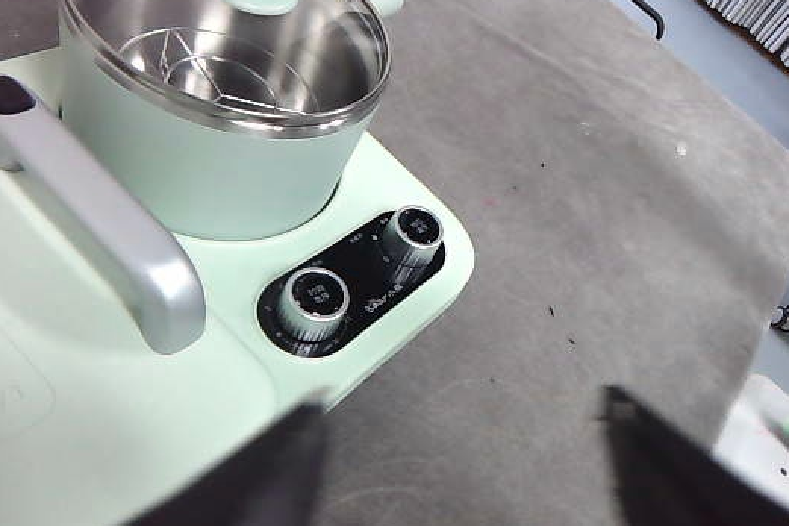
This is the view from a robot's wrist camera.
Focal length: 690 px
Carrying the lid near column 211, row 15 to the chrome handle near column 20, row 137 means a horizontal move to the left in the frame.
Considering only the image's vertical axis, the way the lid near column 211, row 15 lies from the chrome handle near column 20, row 137 is up.
